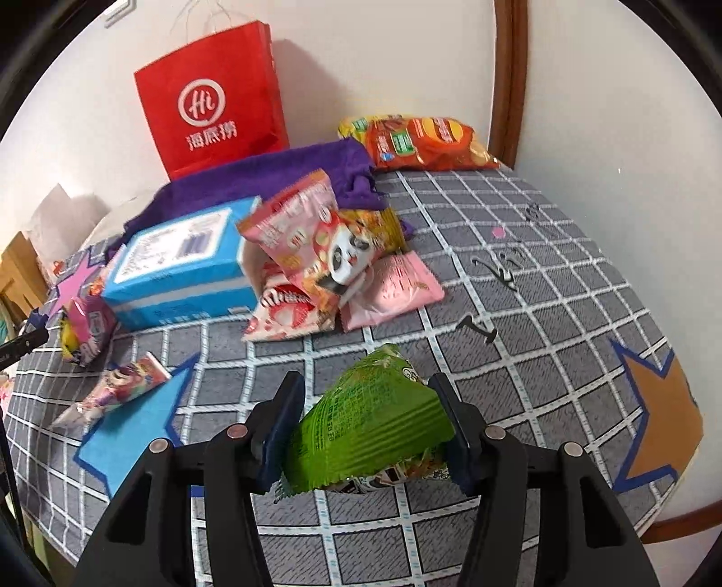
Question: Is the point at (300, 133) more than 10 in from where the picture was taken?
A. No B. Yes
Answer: B

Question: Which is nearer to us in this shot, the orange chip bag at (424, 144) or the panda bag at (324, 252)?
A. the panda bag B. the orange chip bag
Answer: A

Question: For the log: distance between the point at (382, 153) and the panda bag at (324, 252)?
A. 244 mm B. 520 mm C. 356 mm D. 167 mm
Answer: A

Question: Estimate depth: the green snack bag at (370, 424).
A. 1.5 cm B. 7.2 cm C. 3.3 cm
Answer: B

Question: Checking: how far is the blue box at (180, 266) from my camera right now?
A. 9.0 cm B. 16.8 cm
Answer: B

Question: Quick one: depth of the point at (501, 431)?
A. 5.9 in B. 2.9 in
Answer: B

